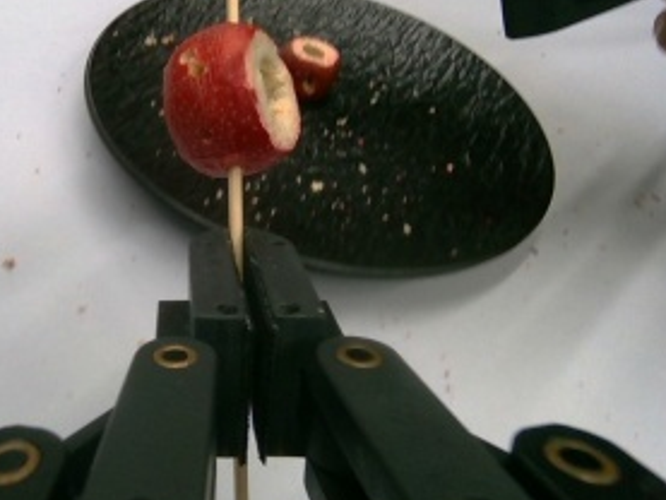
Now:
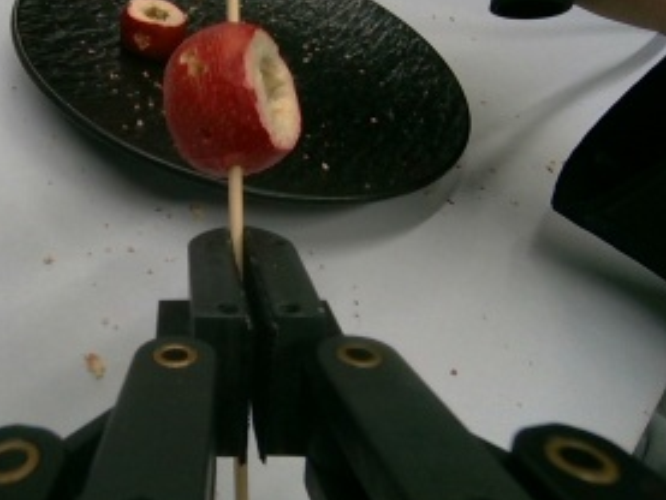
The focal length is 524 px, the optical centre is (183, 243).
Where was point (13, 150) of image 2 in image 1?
[94, 224]
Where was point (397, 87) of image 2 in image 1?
[472, 127]
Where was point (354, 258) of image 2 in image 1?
[440, 323]
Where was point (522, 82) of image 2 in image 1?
[601, 102]
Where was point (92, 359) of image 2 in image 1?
hidden
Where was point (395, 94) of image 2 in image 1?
[470, 136]
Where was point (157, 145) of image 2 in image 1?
hidden
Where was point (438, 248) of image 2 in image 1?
[526, 306]
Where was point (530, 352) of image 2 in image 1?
[634, 423]
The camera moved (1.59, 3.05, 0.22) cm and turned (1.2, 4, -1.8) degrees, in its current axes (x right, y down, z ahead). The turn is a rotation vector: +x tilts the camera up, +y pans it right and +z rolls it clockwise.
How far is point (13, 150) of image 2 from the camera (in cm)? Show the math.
Match in image 1: (94, 224)
Lens distortion: small
With the camera's turn undone = (94, 224) rotated by (-1.2, -4, 1.8) degrees = (56, 231)
Parallax in y = 231 - 150 = 81 px
Pixels from centre = 231 - 243 = -12 px
Depth = (focal length * move down - pixels from centre * move ahead) / parallax = (524 * 3.05 - (-12) * 0.22) / 81 = (1598.2 - (-2.64)) / 81 = 1600.84 / 81 = 19.8 cm
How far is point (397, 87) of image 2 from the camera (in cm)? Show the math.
Match in image 1: (472, 127)
Lens distortion: small
With the camera's turn undone = (472, 127) rotated by (-1.2, -4, 1.8) degrees = (428, 150)
Parallax in y = 150 - 87 = 63 px
Pixels from centre = 150 - 243 = -93 px
Depth = (focal length * move down - pixels from centre * move ahead) / parallax = (524 * 3.05 - (-93) * 0.22) / 63 = (1598.2 - (-20.46)) / 63 = 1618.66 / 63 = 25.7 cm
